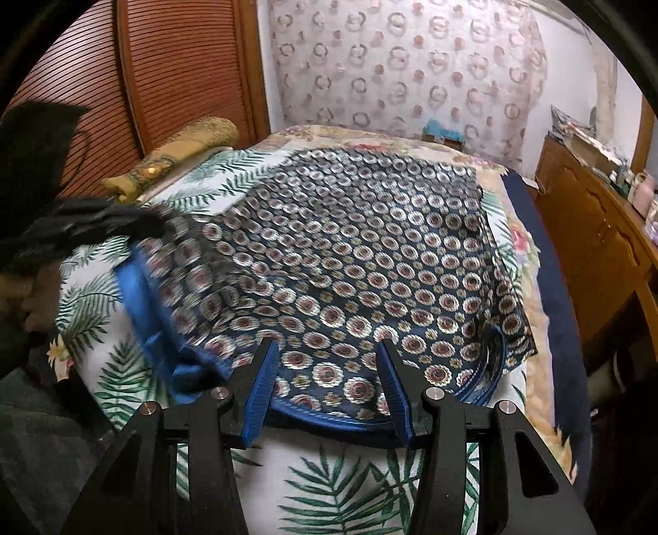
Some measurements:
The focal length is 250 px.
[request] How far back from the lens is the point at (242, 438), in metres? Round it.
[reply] I'd say 0.06 metres.
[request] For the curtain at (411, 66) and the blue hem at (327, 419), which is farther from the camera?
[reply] the curtain
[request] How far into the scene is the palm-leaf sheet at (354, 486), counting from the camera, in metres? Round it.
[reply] The depth is 0.11 metres.
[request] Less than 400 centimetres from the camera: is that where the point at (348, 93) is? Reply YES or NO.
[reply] YES
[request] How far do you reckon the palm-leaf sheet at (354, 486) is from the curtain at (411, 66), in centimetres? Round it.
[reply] They're about 224 centimetres apart.
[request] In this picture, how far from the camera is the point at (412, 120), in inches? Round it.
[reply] Somewhere near 68 inches.
